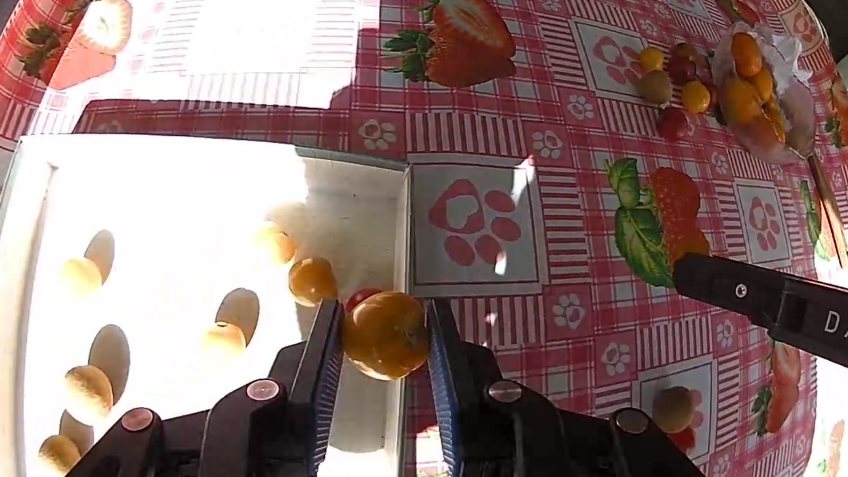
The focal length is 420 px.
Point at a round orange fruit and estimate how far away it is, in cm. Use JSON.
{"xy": [387, 341], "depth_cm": 10.8}
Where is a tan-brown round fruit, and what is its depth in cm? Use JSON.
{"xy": [89, 397], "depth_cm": 13.4}
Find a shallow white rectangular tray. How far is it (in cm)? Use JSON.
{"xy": [183, 207], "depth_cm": 18.8}
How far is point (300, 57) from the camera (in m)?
0.23
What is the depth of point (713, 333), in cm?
19.5
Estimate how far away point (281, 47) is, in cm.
22.8
